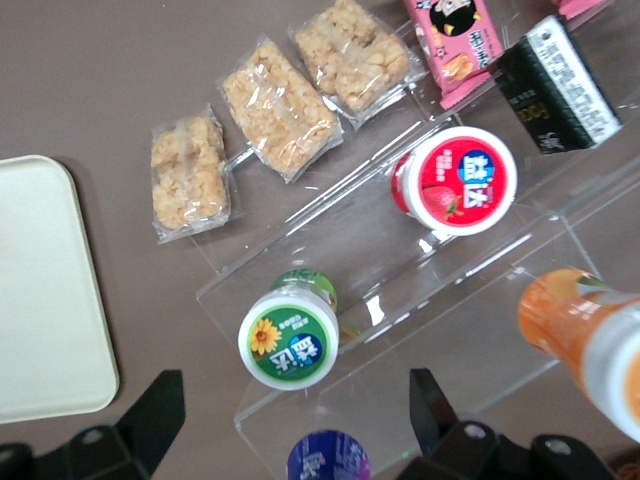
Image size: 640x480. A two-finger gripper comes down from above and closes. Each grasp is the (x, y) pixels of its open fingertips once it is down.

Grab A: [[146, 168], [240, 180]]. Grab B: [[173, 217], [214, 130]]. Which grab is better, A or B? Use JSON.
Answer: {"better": "A", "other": "finger_hits_object"}

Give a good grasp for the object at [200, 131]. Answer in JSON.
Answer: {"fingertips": [[151, 198], [240, 173]]}

